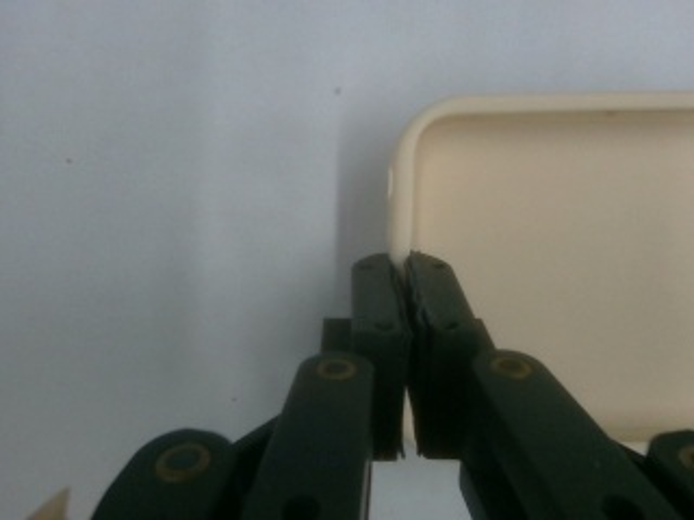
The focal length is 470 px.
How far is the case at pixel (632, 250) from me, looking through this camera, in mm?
I'd say 98 mm.
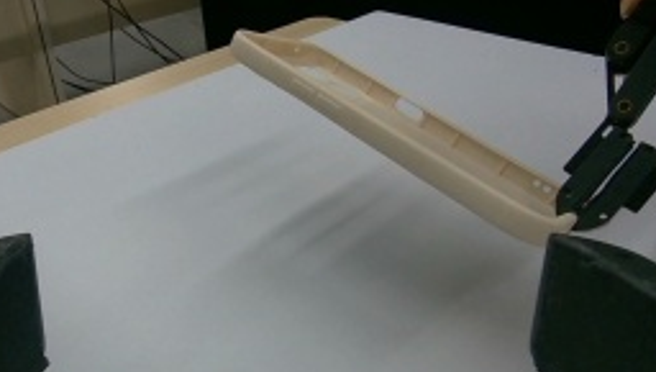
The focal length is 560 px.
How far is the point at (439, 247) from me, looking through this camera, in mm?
I'd say 318 mm.
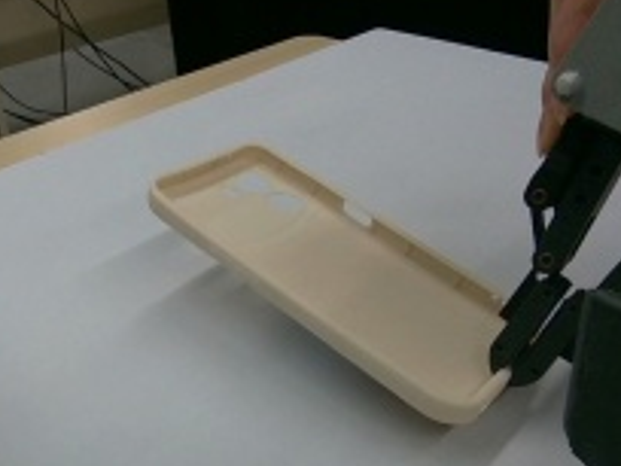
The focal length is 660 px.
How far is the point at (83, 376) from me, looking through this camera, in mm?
I'd say 265 mm.
